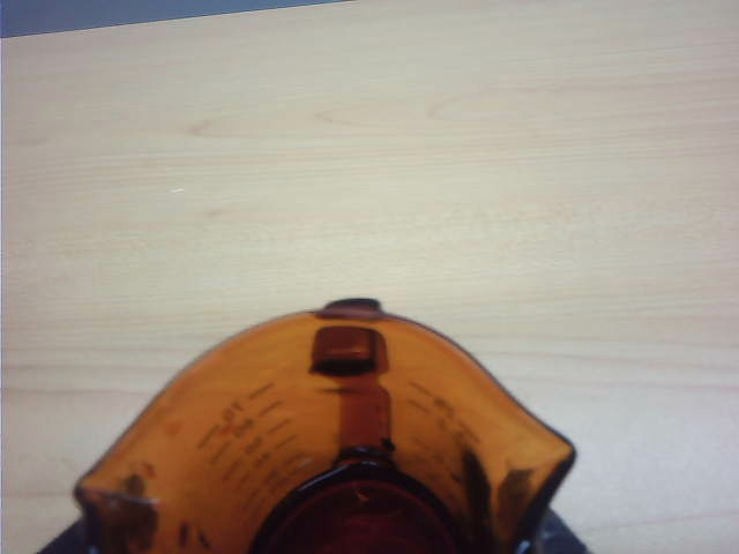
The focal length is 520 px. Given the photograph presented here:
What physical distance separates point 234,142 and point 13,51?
284 millimetres

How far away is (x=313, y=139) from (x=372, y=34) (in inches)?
5.57

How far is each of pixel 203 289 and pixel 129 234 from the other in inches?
2.15

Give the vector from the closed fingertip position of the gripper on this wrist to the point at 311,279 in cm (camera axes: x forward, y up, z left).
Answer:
(9.6, 3.5, 1.5)

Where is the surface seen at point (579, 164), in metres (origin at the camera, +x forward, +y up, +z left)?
(0.229, 0.048, -0.088)

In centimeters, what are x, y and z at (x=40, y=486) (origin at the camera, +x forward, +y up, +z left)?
(14.2, -5.7, 9.1)

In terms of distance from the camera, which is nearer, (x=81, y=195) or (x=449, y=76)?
(x=81, y=195)

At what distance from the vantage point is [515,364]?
15.7cm

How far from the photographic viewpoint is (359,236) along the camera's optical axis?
0.681 ft

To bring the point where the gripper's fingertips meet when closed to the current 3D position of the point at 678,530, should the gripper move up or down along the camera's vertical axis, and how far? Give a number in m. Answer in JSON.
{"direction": "down", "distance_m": 0.021}

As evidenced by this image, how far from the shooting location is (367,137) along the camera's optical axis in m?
0.26

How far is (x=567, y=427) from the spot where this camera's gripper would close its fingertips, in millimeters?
75

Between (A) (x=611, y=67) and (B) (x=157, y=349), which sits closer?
(B) (x=157, y=349)

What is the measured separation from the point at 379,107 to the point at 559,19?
0.16 meters

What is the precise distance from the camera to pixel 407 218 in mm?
213

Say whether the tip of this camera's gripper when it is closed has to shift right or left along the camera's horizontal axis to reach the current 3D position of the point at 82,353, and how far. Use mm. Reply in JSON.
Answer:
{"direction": "left", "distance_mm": 89}

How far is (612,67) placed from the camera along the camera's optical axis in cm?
29.4

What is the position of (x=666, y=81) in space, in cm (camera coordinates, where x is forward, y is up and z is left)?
(27.7, 10.2, -15.3)

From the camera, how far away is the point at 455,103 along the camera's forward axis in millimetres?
281

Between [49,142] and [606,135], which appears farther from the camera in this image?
[49,142]

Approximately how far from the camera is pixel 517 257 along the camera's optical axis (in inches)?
7.48

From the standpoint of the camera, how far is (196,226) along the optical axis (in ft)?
0.73

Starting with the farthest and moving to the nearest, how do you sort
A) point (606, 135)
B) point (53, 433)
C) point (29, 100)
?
point (29, 100), point (606, 135), point (53, 433)

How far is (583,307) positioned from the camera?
170 millimetres

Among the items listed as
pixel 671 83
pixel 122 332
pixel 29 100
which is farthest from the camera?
pixel 29 100

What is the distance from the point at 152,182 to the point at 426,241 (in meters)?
0.14
